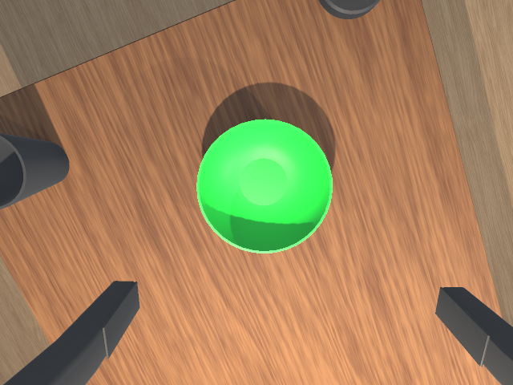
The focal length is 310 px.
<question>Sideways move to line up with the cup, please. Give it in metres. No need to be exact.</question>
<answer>0.27 meters to the left.</answer>
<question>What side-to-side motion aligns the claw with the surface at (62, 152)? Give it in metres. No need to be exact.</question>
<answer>0.28 meters to the left.</answer>
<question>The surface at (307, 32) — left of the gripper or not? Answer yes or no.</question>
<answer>No.</answer>
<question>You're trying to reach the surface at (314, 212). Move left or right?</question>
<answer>Right.</answer>
